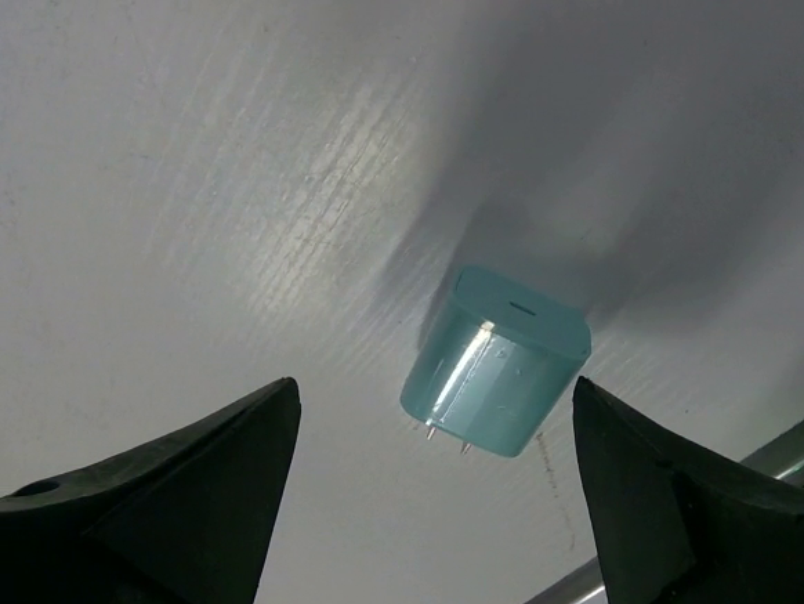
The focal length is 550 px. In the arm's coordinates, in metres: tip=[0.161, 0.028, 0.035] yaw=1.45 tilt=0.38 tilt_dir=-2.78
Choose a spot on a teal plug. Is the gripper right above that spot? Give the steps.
Teal plug: at (504, 350)
Where the gripper would land: (436, 387)
Error right in the picture ≈ 0.018 m
Error up in the picture ≈ 0.014 m
Picture right, in the arm's axes = (cos(yaw), sin(yaw)) = (cos(1.45), sin(1.45)) = (0.121, 0.993)
Picture up, in the arm's axes = (-sin(yaw), cos(yaw)) = (-0.993, 0.121)
Move = error right × picture right + error up × picture up = 0.018 × (0.121, 0.993) + 0.014 × (-0.993, 0.121) = (-0.012, 0.020) m
New position = tip + move = (0.161, 0.028) + (-0.012, 0.020) = (0.149, 0.048) m
Length of the move = √((-0.012)² + 0.020²) = 0.023 m
Lined up (within 0.02 m)? 0.023 ≥ 0.02, so no
